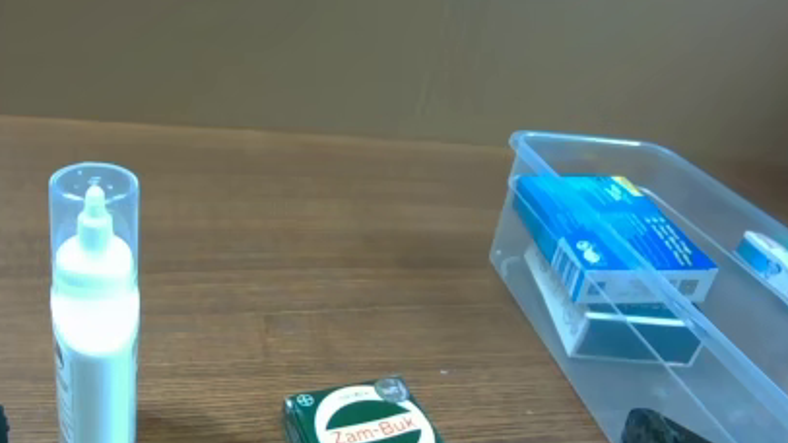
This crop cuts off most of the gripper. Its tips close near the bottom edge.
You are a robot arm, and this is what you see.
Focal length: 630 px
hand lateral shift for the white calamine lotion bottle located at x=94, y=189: left: 2.8 inches
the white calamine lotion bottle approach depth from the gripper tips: 4.6 inches
